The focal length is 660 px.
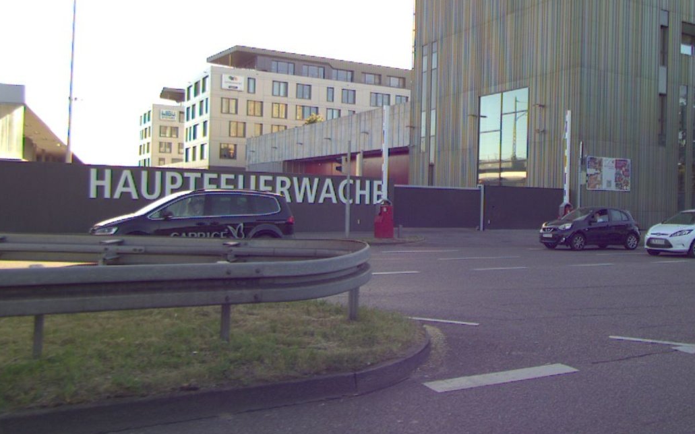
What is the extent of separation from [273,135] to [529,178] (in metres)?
45.6

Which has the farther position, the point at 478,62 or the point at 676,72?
the point at 478,62

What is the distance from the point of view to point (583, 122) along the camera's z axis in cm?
3536

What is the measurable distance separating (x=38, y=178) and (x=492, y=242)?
15973 mm

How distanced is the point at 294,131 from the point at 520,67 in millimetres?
37190

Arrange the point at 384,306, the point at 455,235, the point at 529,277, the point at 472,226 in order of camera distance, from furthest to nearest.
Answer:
the point at 472,226
the point at 455,235
the point at 529,277
the point at 384,306

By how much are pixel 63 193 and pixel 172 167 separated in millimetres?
3847

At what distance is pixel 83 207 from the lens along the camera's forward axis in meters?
24.7

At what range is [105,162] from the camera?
24.9 m

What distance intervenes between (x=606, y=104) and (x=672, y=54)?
643 centimetres

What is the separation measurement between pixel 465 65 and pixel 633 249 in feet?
87.5

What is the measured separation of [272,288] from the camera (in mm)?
5185

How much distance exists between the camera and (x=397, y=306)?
839 centimetres

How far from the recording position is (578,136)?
98.7 ft

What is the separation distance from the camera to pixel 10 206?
23.6 meters

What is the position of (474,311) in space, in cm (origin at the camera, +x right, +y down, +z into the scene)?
(156, 111, 803)

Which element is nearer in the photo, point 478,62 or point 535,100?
point 535,100

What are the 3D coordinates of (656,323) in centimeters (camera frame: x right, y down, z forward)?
(352, 117, 734)

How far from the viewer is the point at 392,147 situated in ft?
191

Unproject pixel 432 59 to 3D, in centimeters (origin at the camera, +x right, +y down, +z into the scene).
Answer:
(623, -1096, 4734)

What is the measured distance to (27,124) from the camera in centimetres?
3441

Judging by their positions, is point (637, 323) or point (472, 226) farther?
point (472, 226)

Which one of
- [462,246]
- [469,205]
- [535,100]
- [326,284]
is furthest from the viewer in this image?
[535,100]
